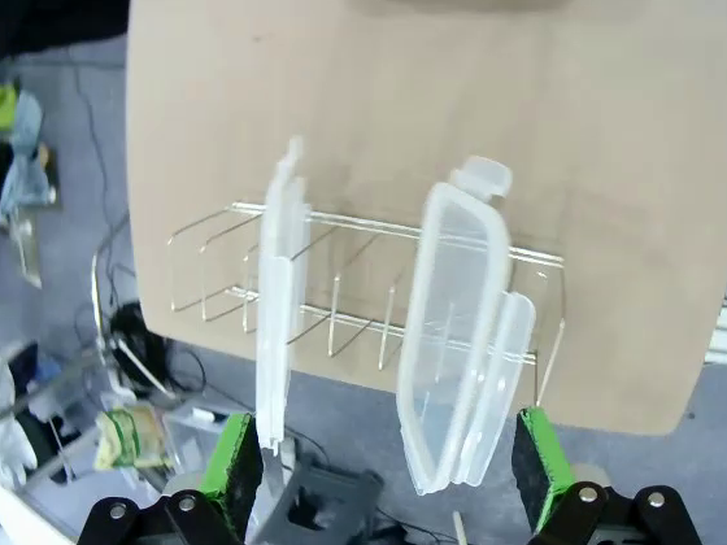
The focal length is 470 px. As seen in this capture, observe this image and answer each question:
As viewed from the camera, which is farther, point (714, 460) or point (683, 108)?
point (714, 460)

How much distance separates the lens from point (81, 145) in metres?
1.181

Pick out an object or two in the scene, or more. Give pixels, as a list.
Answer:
- wire rack (360,225)
- broad lid (457,326)
- edge-on lid (274,313)

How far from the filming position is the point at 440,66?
326 mm

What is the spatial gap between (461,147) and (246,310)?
0.815 ft

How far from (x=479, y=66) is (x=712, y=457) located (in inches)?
50.95

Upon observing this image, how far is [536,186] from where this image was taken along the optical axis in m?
0.332

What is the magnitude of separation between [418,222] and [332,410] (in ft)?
3.204

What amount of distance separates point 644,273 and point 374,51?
27.2cm

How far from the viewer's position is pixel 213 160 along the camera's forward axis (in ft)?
1.340

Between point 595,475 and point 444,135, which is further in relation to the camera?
point 444,135

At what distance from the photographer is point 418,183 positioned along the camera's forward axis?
35.9 cm

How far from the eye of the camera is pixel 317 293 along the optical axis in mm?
417

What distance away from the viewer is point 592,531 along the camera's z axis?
0.079 metres

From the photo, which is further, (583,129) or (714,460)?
(714,460)

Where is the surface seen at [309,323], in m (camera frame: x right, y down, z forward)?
(-0.050, 0.047, 0.428)

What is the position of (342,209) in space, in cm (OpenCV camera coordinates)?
(-1.8, -5.2, 38.6)

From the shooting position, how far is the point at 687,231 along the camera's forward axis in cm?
30.3
